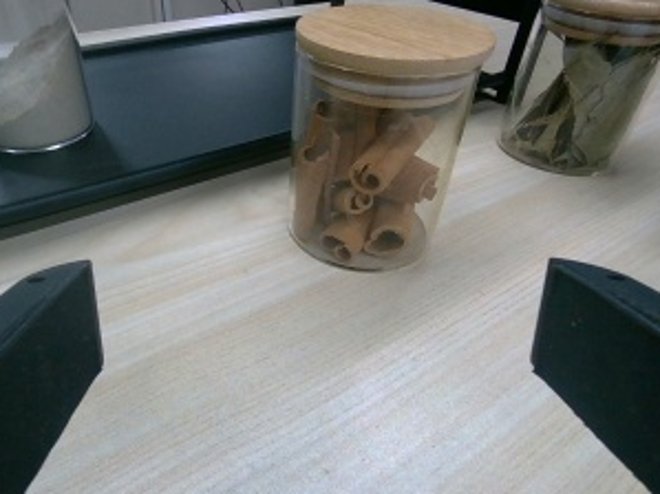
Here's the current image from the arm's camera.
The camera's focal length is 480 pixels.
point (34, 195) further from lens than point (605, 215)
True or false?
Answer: false
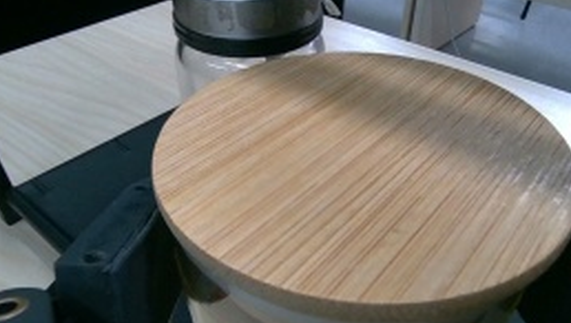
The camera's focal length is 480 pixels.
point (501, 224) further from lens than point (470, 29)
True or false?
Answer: false
